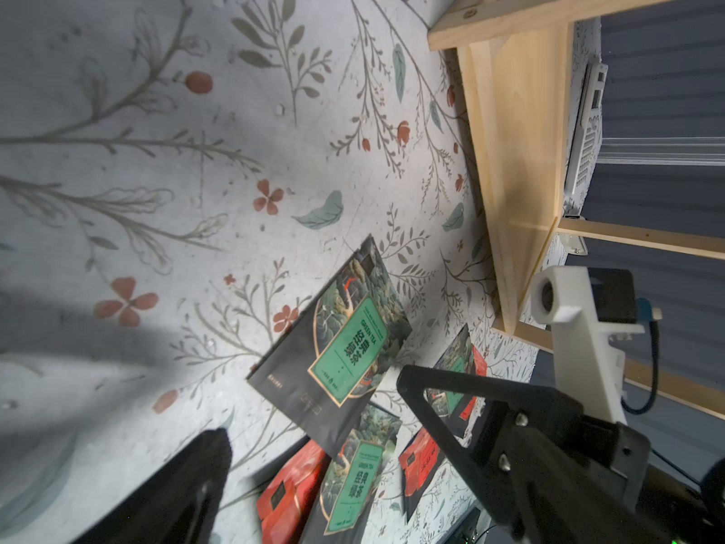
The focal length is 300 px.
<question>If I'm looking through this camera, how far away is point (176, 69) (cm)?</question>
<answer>8.8</answer>
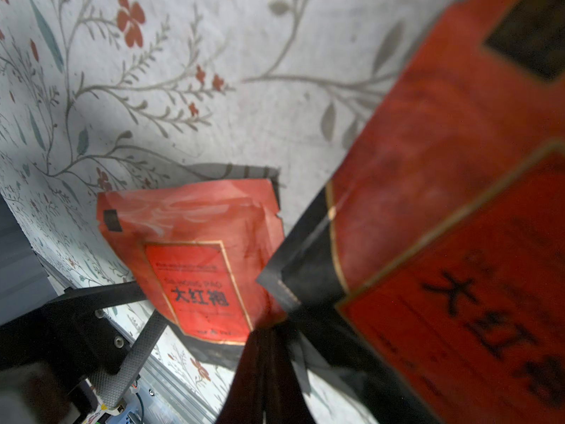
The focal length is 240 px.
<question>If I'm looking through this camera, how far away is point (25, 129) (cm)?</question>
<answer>17.0</answer>
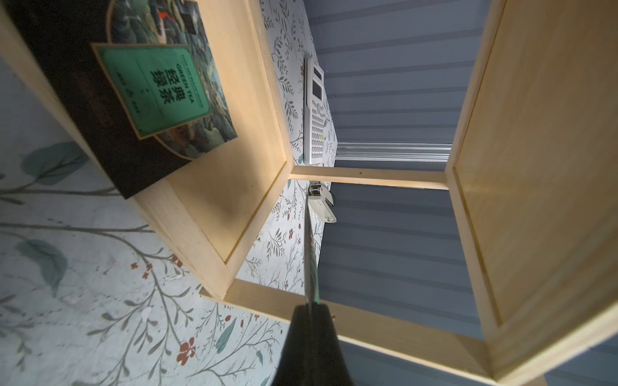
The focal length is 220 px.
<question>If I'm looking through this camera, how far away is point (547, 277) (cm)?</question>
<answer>9.0</answer>
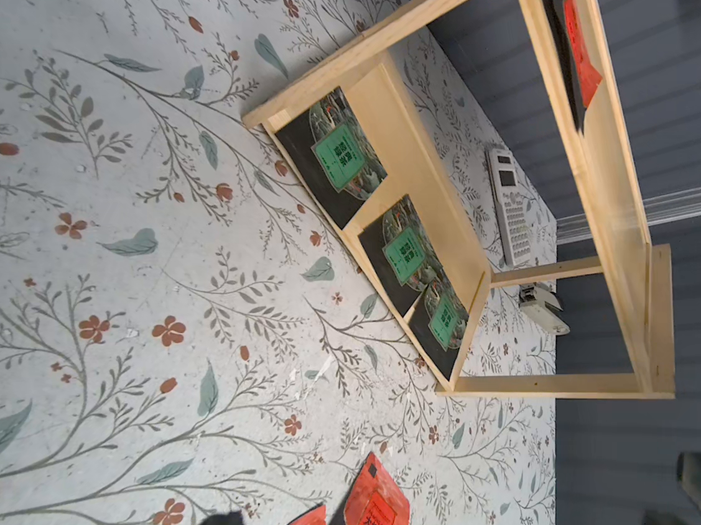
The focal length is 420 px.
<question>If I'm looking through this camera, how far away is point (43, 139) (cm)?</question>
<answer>25.2</answer>
